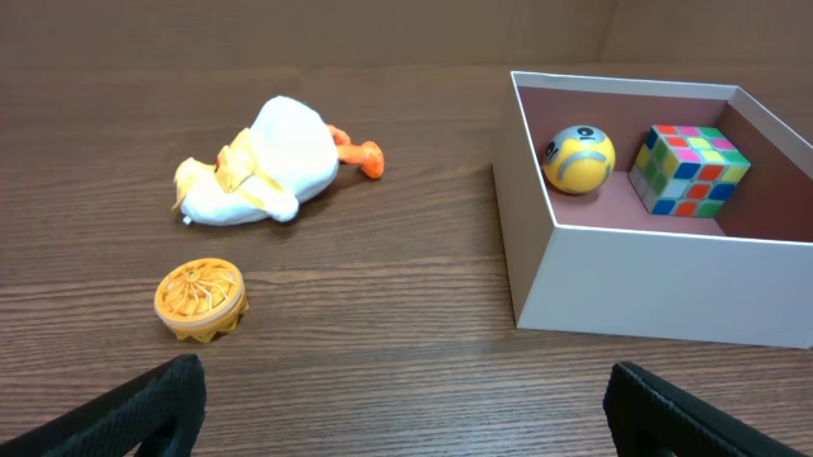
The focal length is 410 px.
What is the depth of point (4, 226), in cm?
31.9
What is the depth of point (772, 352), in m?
0.262
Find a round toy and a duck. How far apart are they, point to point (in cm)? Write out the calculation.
Round toy: at (579, 152), depth: about 33.4 cm
Duck: at (272, 170), depth: about 30.2 cm
Offset across the image: about 24.0 cm
Depth offset = 33.4 - 30.2 = 3.2 cm
Total distance = sqrt(offset across the image^2 + depth offset^2) = sqrt(24.0^2 + 3.2^2) = 24.2 cm
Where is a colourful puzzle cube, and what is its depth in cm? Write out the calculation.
Position in the image: (690, 169)
Opposite edges: (687, 214), (691, 127)
Size in the image = sqrt((691 - 687)^2 + (214 - 127)^2) = 87 px
Actual size: about 7.5 cm
Depth = focal length * actual size / size in the image = 410 * 7.5 / 87 = 35.3 cm
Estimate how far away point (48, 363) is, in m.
0.239
